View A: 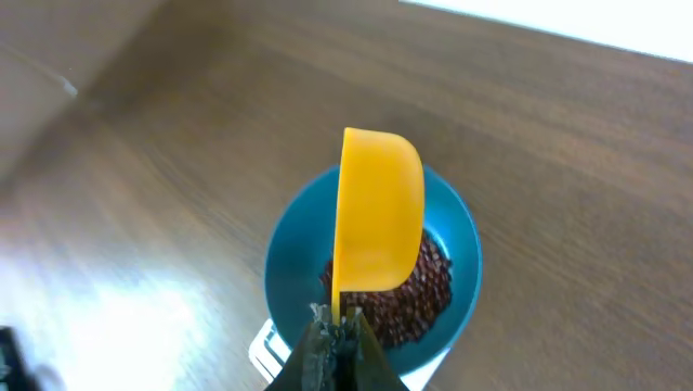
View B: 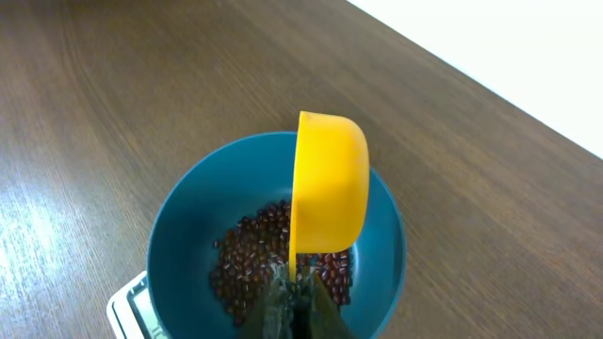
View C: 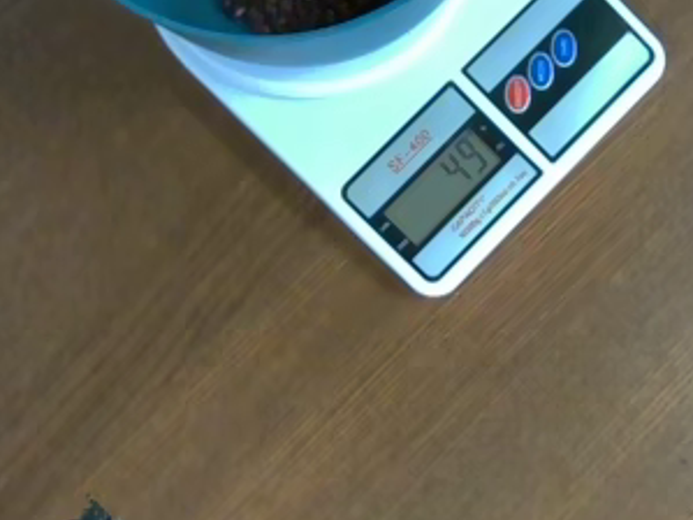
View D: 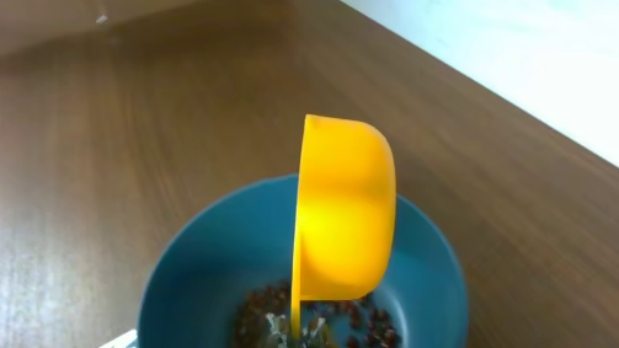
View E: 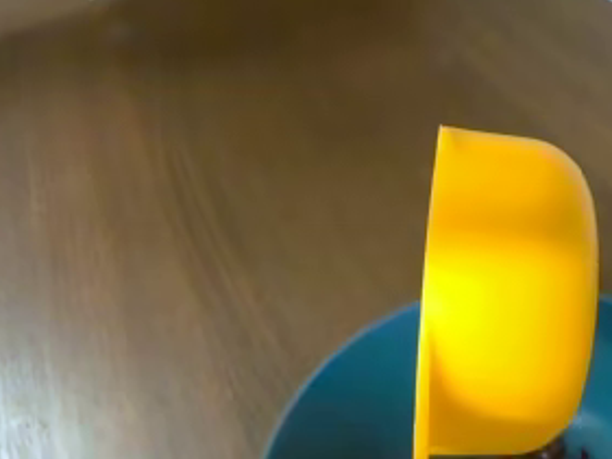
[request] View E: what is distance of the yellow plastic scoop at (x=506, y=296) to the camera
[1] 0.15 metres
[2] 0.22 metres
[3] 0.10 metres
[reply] [3] 0.10 metres
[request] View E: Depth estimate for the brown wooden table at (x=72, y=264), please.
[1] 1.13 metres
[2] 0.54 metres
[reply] [2] 0.54 metres
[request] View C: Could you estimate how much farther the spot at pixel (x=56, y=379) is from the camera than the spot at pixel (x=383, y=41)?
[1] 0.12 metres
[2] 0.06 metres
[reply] [2] 0.06 metres
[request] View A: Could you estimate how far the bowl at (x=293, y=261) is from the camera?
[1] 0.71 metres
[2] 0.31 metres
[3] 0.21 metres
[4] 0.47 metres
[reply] [2] 0.31 metres
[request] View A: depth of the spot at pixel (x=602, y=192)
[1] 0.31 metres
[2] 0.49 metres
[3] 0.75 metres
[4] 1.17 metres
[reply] [1] 0.31 metres
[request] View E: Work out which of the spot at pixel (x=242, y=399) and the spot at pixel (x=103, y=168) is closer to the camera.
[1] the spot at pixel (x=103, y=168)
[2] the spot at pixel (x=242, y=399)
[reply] [2] the spot at pixel (x=242, y=399)
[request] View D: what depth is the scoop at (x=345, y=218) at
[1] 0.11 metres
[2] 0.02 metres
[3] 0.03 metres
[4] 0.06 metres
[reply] [1] 0.11 metres
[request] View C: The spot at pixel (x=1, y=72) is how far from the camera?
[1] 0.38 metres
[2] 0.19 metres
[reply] [1] 0.38 metres
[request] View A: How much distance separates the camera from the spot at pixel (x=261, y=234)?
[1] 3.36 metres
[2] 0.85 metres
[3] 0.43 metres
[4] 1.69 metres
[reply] [3] 0.43 metres
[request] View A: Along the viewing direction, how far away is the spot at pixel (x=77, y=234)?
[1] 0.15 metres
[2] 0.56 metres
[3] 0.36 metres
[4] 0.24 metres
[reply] [2] 0.56 metres
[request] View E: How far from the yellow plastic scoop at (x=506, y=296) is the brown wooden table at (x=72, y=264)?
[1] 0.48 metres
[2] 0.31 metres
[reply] [1] 0.48 metres
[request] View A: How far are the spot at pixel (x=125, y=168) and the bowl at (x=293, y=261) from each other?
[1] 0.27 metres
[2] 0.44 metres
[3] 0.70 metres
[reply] [2] 0.44 metres
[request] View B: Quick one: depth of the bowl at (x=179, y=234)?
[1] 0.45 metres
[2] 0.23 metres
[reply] [2] 0.23 metres
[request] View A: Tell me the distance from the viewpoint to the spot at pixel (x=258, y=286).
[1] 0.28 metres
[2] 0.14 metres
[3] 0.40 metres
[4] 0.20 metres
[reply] [3] 0.40 metres
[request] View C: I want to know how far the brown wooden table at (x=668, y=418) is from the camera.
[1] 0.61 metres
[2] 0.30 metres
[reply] [2] 0.30 metres
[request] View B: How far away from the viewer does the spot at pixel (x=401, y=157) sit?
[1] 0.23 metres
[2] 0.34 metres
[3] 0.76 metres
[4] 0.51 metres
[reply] [2] 0.34 metres
